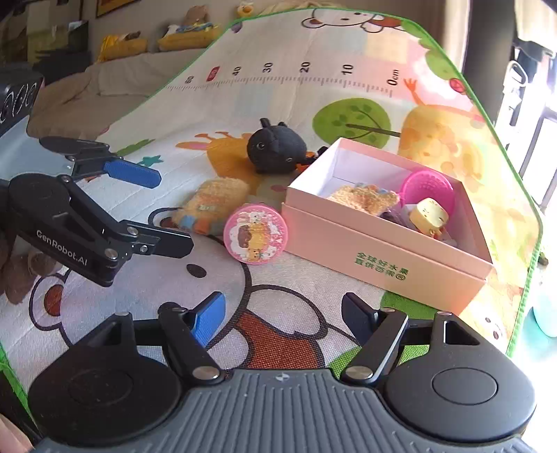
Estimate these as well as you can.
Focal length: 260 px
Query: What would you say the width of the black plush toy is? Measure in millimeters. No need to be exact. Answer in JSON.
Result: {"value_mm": 78}
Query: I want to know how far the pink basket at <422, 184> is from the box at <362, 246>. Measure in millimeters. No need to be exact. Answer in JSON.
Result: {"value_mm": 182}
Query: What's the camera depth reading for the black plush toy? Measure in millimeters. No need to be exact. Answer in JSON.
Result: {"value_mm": 341}
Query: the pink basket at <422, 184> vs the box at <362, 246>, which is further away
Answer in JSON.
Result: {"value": "pink basket"}
